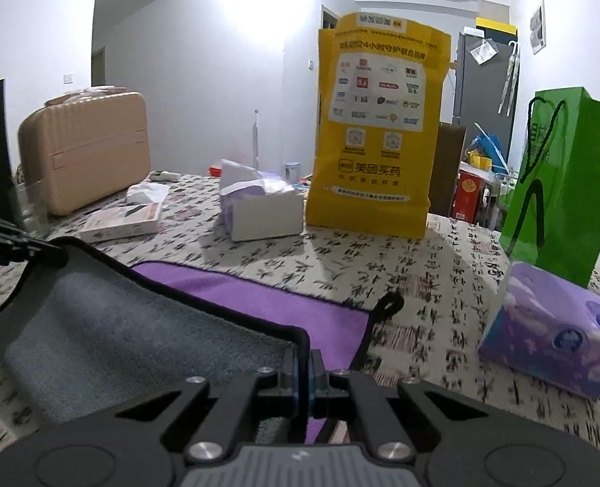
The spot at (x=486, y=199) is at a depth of 1701 millimetres.
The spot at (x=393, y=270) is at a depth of 372 millimetres.
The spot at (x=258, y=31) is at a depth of 2493 millimetres.
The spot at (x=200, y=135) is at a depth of 3110 millimetres.
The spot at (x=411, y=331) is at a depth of 270 millimetres.
